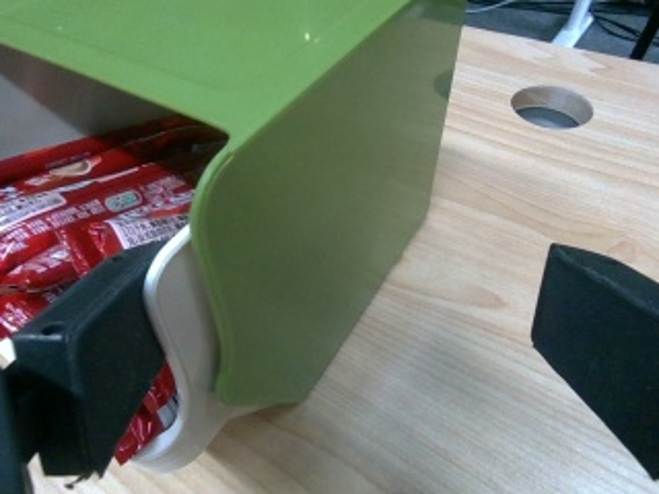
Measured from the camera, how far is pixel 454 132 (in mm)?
288

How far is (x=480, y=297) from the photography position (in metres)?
0.208

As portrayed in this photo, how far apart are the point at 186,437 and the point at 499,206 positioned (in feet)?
0.657

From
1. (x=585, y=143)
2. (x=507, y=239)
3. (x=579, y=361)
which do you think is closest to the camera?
(x=579, y=361)

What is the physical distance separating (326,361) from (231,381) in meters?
0.088

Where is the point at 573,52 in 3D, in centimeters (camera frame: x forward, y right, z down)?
(34.5, 18.4, -14.7)

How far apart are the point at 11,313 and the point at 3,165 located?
59 millimetres

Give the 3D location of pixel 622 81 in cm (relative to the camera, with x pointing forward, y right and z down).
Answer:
(31.8, 20.3, -11.5)

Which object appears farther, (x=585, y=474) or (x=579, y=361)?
(x=585, y=474)

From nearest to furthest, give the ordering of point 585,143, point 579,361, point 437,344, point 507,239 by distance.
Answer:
point 579,361 → point 437,344 → point 507,239 → point 585,143

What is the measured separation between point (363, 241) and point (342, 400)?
0.066m

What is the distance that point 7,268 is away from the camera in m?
0.130

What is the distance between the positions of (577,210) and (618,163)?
2.02 inches

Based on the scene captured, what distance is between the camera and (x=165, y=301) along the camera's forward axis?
0.265 ft

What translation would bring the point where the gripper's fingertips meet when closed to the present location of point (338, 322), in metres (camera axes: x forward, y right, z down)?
(0.062, 0.000, 0.023)

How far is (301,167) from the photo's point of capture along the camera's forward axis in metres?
0.101

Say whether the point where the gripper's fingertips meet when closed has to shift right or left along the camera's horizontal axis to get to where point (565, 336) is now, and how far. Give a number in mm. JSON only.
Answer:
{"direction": "right", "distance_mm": 42}

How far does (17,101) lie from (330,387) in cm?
16.3

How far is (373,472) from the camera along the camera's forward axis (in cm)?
16.2

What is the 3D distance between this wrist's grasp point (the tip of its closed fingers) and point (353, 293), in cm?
6.4

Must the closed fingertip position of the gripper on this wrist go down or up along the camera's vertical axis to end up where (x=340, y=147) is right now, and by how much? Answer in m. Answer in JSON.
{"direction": "up", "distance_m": 0.032}

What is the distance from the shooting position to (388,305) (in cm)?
20.7

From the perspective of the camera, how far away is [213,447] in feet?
0.553

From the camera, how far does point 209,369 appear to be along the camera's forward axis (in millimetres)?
99

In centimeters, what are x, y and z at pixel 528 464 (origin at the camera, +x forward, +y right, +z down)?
(16.3, 7.1, 7.8)

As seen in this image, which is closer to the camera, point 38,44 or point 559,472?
point 38,44

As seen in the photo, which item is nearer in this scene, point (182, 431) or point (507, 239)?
point (182, 431)
